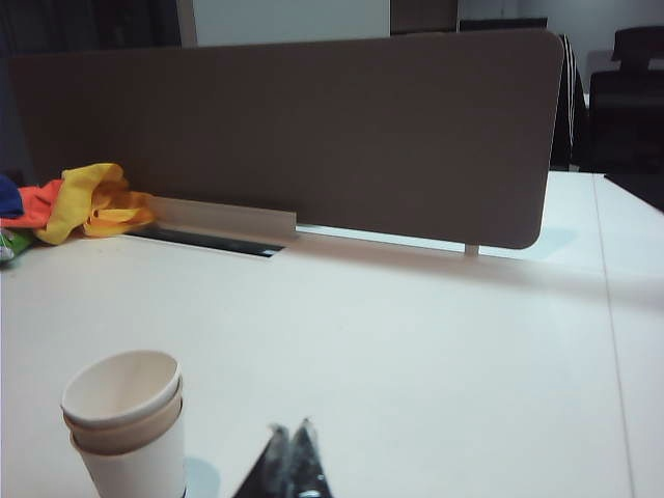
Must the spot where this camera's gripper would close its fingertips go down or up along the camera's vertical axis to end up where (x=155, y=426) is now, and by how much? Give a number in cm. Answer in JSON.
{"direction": "down", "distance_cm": 7.7}

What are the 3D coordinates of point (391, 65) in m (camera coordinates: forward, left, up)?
(0.730, -0.083, 0.280)

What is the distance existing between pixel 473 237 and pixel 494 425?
40.4 cm

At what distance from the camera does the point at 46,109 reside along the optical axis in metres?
1.064

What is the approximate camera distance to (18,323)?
631mm

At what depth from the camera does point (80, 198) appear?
927 millimetres

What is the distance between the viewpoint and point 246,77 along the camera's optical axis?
0.837 meters

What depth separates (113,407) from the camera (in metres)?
0.343

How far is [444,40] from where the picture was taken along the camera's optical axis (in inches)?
27.05

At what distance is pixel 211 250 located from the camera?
860 millimetres

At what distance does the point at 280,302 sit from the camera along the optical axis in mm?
664

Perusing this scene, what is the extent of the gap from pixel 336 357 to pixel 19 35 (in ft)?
8.624

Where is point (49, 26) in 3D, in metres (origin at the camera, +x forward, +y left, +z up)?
(2.380, 1.457, 1.116)

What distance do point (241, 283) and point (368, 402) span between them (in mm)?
330

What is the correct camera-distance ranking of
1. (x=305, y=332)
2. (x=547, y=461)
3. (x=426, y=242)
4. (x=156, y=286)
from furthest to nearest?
(x=426, y=242) > (x=156, y=286) > (x=305, y=332) > (x=547, y=461)

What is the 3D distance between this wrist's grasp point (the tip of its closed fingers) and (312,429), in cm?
36.0

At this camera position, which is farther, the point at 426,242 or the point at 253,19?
the point at 253,19

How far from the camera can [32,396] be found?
1.598 ft

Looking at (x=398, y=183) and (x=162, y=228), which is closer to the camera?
(x=398, y=183)

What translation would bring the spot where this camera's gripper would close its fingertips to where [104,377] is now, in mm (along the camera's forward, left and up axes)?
(244, 158, -56)

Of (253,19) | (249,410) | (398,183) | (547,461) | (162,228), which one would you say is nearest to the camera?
(547,461)

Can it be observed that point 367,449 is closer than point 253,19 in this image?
Yes

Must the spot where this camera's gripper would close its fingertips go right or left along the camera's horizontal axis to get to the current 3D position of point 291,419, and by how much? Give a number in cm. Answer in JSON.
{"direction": "left", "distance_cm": 3.5}

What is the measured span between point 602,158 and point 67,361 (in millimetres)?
2879

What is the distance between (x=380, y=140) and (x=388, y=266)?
0.208 meters

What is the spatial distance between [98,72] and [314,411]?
0.863 m

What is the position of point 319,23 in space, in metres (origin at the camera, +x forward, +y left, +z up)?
(2.366, 0.094, 1.119)
